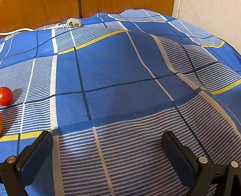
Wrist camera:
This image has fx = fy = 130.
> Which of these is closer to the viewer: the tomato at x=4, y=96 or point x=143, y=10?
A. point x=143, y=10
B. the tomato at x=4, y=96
B
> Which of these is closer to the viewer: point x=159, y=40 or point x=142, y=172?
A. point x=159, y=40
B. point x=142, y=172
B
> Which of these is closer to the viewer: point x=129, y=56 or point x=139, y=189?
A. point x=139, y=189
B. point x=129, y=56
A
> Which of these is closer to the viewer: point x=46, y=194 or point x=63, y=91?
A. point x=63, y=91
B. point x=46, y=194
B
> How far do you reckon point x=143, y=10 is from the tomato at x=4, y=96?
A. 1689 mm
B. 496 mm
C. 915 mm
B
